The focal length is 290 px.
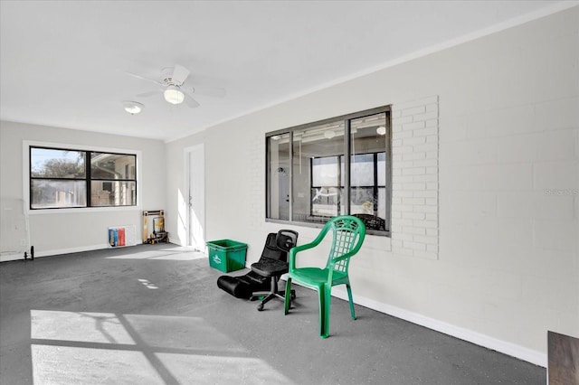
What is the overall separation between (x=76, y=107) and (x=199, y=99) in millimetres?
2005

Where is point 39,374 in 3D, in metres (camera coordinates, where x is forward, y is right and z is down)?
(2.00, -1.75, 1.28)

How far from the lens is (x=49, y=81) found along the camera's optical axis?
11.2ft

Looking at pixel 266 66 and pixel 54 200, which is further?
pixel 54 200

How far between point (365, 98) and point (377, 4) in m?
1.18

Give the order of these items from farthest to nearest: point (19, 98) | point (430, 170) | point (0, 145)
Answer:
point (0, 145) > point (19, 98) > point (430, 170)

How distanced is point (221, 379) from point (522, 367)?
2169 millimetres

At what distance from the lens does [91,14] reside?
210 cm

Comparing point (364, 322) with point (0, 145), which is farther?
point (0, 145)

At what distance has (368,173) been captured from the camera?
323 centimetres

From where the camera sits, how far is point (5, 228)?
5.14m

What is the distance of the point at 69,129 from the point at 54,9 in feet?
15.6

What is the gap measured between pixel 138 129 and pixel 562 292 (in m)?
6.80

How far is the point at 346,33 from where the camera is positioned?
2.40 metres

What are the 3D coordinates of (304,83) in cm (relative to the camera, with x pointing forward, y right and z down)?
(352, 18, -134)

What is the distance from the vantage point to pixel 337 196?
11.6ft

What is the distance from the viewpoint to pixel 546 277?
2064 millimetres

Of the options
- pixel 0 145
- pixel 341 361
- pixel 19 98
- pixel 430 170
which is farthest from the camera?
pixel 0 145

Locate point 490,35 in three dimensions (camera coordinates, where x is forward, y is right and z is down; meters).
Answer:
(2.30, 1.62, -1.27)

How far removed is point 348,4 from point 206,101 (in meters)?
2.72

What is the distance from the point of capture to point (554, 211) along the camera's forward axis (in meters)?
2.04

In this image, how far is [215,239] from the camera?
5.40 m

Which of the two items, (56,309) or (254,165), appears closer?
(56,309)
